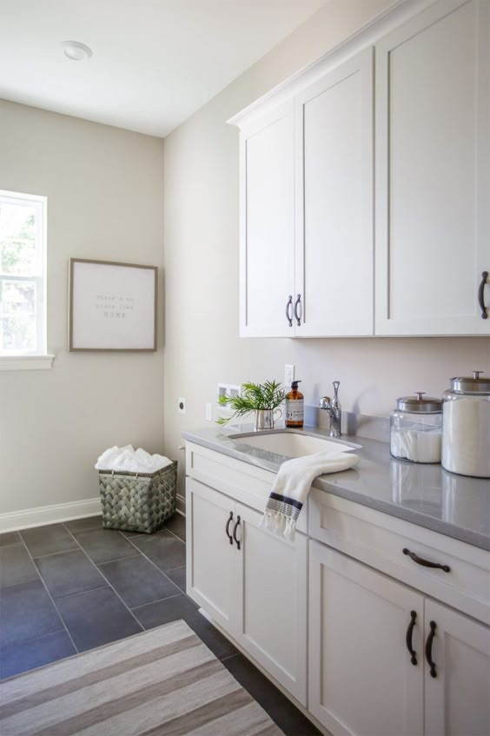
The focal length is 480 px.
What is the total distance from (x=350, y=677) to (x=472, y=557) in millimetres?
614

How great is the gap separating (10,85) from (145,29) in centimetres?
110

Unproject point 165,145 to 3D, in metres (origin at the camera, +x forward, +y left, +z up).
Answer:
(3.80, 0.63, 1.76)

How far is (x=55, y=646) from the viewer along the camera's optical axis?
2029 mm

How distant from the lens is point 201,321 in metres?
3.34

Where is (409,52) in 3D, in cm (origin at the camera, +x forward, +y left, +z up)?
(151, -52, 99)

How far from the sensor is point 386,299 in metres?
1.61

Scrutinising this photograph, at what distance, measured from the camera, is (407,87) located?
1520mm

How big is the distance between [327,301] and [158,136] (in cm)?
268

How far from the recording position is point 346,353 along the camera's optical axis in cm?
218

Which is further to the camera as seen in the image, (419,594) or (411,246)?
(411,246)

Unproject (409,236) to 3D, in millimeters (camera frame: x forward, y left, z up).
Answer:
(1525, -524, 417)

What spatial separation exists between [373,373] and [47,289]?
2.42 meters

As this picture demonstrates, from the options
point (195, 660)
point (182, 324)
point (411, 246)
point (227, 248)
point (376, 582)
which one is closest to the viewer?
point (376, 582)

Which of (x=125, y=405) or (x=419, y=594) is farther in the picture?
(x=125, y=405)

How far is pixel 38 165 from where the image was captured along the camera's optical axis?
3.31 metres

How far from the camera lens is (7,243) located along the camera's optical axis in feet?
10.9

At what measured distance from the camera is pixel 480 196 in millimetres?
1322

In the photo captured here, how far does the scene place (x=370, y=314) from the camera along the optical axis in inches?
65.5

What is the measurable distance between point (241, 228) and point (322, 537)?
5.00ft

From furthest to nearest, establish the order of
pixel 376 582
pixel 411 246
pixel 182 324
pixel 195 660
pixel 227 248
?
pixel 182 324 > pixel 227 248 > pixel 195 660 > pixel 411 246 > pixel 376 582

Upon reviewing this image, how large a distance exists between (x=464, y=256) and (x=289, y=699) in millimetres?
1605
